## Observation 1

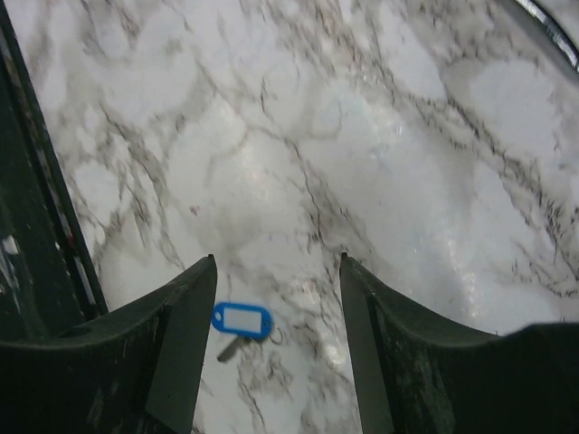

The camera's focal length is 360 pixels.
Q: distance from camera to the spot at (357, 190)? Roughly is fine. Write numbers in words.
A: Nine inches
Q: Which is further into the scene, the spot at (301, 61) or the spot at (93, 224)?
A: The spot at (93, 224)
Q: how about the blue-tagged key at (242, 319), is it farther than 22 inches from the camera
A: No
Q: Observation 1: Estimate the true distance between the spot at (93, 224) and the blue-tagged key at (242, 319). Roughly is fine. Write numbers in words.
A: Six inches
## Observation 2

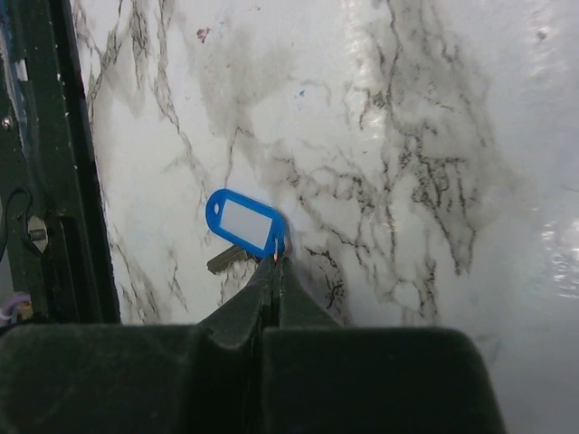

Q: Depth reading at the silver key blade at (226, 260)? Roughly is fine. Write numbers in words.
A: Seven inches
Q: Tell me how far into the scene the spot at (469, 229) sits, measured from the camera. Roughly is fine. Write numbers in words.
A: Five inches
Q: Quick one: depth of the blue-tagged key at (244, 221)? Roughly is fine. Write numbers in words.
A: Six inches
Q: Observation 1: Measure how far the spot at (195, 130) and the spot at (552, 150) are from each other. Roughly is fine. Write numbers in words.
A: Nine inches
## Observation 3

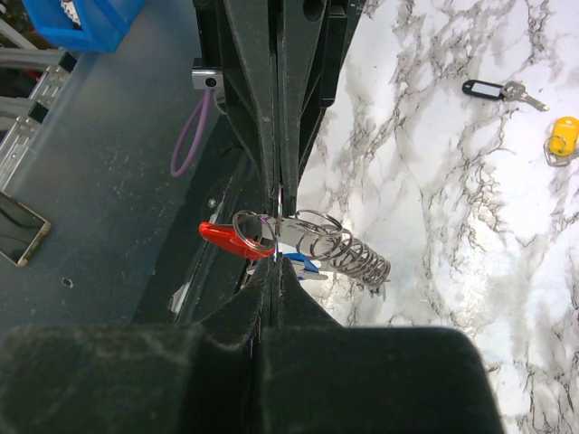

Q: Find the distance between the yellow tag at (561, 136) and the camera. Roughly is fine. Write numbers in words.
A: Fourteen inches
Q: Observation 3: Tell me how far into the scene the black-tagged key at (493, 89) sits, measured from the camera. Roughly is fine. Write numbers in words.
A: Sixteen inches
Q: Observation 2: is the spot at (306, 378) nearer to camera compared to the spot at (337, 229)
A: Yes
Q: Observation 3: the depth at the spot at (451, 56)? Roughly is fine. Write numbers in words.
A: Seventeen inches
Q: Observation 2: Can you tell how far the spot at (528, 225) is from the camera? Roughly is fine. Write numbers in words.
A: Four inches
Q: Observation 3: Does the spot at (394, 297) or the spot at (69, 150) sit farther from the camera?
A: The spot at (69, 150)
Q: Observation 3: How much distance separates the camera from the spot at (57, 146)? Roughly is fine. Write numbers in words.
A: Twenty-four inches
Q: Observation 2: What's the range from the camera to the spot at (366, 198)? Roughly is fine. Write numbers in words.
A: Five inches
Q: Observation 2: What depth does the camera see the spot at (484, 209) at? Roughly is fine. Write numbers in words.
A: Four inches
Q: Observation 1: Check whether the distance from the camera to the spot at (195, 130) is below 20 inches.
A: Yes
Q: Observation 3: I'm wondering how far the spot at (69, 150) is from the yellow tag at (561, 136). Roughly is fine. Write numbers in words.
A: Twenty-eight inches
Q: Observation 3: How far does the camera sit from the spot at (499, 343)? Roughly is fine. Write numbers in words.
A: Thirteen inches
